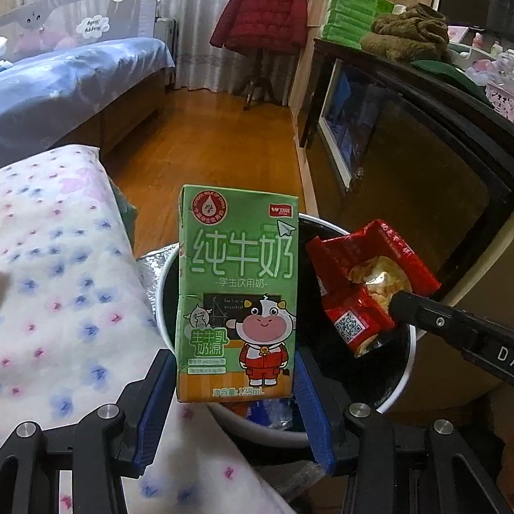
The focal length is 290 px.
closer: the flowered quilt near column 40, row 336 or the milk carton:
the milk carton
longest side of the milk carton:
8.1 cm
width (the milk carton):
4.5 cm
